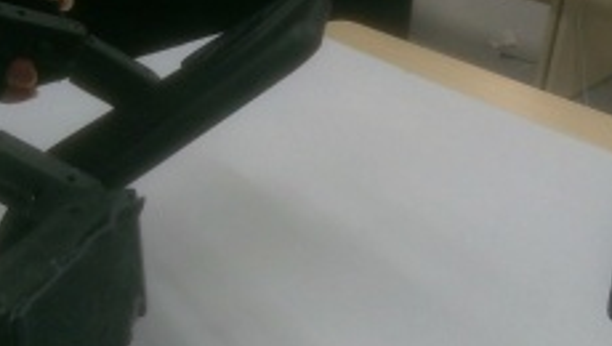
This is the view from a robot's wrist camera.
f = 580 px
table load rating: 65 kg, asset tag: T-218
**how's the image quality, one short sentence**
The image is soft and grainy, with dim, dull lighting.

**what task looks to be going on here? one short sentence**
It's unclear, but a dark gripper is over a mostly bare white tabletop with someone's fingers visible at the upper left.

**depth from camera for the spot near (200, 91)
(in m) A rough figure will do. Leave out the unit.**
0.20

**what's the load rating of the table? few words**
65 kg

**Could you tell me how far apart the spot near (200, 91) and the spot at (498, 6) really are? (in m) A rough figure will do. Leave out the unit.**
2.31

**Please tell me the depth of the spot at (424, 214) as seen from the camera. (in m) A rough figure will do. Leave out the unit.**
0.36

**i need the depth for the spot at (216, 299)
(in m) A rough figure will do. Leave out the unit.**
0.30

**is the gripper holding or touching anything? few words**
Nothing that can be made out

